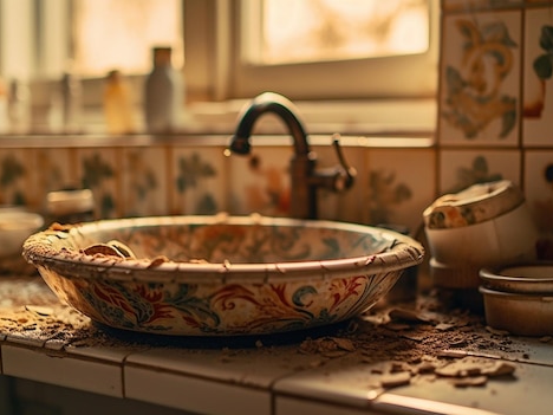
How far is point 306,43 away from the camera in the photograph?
160cm

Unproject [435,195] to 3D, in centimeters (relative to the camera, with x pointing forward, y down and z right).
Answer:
(119, -2, 22)

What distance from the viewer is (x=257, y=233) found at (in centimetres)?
121

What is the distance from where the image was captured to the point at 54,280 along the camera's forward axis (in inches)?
35.3

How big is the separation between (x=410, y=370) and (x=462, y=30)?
538 mm

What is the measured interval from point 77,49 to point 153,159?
613 mm

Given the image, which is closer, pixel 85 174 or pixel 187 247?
pixel 187 247

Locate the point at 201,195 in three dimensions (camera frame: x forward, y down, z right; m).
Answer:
(1.42, -0.02, -0.12)

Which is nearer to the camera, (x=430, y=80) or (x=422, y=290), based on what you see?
(x=422, y=290)

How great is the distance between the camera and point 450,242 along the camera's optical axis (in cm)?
103

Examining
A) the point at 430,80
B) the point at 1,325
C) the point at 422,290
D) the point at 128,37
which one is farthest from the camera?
the point at 128,37

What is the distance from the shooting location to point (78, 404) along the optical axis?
0.90m

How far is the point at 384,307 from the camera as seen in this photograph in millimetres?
1069

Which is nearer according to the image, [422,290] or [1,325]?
[1,325]

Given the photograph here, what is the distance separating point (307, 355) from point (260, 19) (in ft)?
3.07

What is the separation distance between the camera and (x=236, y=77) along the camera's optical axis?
65.0 inches

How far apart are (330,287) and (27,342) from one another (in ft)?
1.05

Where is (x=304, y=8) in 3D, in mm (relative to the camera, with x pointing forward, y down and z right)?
(1592, -360, 50)

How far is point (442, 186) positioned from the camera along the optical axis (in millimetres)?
1183

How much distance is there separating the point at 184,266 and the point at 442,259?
375 millimetres

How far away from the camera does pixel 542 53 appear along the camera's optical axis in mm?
1092

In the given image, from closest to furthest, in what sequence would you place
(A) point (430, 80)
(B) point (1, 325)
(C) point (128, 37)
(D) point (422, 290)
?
(B) point (1, 325) < (D) point (422, 290) < (A) point (430, 80) < (C) point (128, 37)

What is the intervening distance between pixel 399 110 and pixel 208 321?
0.70m
